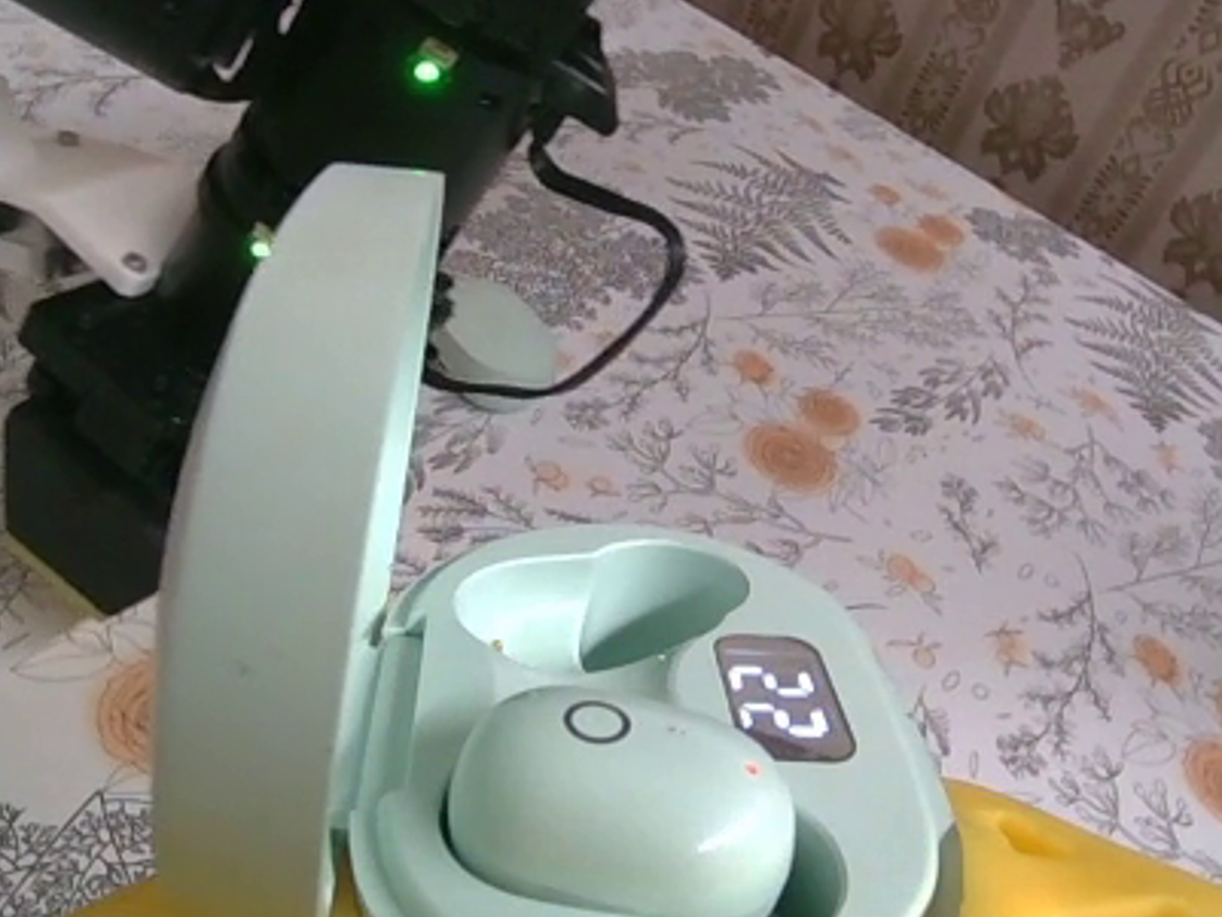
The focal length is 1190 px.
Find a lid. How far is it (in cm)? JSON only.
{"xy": [297, 464], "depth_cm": 5.6}
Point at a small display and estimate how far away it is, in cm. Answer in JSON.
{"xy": [778, 680], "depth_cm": 8.9}
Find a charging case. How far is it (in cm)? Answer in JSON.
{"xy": [324, 696], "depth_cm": 5.9}
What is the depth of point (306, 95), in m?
0.251
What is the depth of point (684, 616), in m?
0.106
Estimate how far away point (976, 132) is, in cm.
81.3
